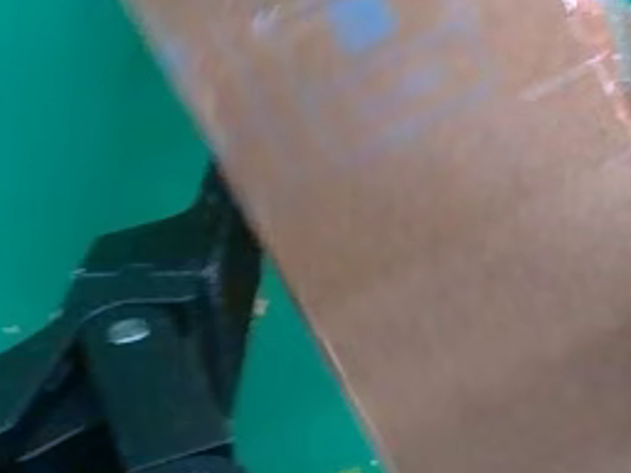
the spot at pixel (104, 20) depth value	344 mm
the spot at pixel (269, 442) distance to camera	391 mm
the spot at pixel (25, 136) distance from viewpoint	351 mm
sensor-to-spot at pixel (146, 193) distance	362 mm
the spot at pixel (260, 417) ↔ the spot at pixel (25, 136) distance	126 mm
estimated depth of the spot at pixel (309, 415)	390 mm
